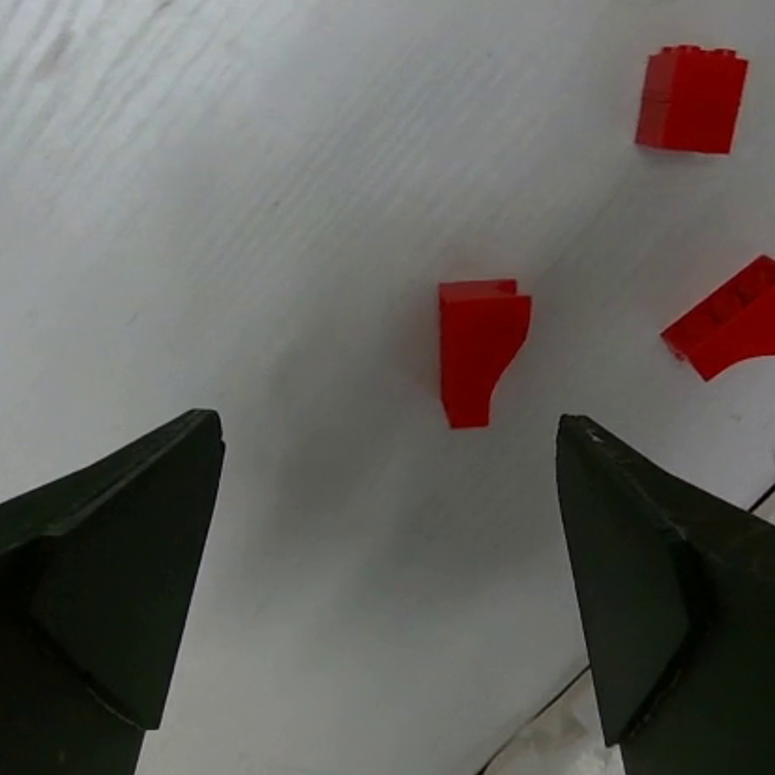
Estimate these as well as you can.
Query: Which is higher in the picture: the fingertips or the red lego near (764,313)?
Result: the red lego near (764,313)
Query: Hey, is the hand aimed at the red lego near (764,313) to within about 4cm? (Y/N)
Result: N
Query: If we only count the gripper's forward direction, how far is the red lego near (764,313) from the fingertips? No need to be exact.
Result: 3cm
